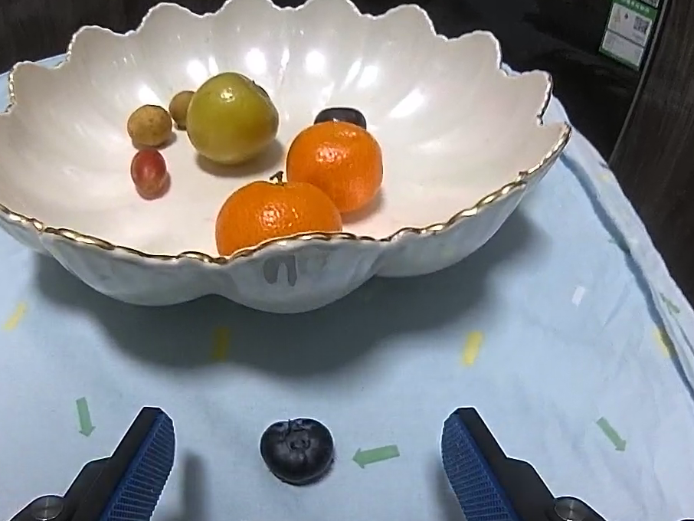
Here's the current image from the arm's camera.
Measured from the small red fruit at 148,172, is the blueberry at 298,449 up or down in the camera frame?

Down

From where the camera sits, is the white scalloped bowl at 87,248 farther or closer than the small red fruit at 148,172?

Closer

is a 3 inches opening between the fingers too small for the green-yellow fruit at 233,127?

No

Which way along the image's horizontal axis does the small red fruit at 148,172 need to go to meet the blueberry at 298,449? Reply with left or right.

Right

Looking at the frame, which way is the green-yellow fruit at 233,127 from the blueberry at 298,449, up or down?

Up

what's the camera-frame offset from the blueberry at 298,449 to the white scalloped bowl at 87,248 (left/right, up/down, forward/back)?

Left: 2 inches, up: 2 inches, back: 1 inch

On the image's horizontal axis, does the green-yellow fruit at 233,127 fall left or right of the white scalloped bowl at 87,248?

Right

